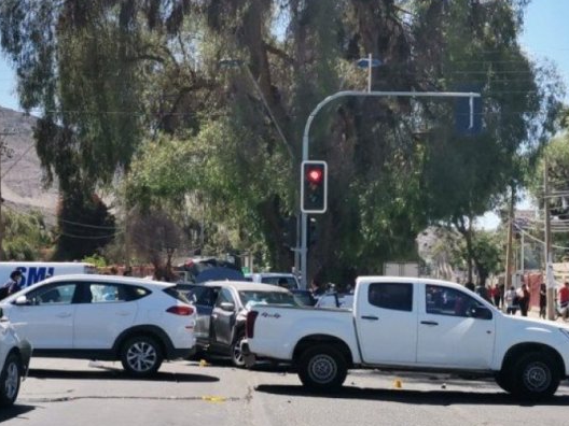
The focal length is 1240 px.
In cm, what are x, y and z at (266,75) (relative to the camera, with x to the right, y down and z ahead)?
(-56, -434, 3942)

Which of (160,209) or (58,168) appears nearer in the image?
(58,168)

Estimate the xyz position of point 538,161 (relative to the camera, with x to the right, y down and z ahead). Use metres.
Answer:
(8.44, -1.70, 42.08)

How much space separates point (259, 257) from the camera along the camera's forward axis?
54.8 metres

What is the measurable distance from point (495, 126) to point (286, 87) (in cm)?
661

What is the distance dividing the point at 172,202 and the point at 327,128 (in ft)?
29.5

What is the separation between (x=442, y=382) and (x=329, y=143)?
17556mm

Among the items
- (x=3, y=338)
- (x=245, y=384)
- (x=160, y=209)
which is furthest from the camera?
(x=160, y=209)

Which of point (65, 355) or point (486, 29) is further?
point (486, 29)

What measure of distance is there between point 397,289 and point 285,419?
434cm

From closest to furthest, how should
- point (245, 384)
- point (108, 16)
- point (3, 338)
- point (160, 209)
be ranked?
point (3, 338), point (245, 384), point (108, 16), point (160, 209)

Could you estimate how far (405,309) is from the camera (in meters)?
19.0

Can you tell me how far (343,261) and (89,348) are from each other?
2417cm

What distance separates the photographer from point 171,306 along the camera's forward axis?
812 inches

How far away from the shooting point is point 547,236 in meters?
59.0

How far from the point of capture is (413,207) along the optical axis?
3980cm

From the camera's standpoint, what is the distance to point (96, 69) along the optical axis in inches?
1514

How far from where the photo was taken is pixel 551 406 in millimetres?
18362

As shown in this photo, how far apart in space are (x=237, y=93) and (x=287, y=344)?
66.5 ft

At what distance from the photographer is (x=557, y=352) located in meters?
19.0

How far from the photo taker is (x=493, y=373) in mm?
19040

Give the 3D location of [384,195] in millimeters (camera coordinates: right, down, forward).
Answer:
(3093, -552, 38987)
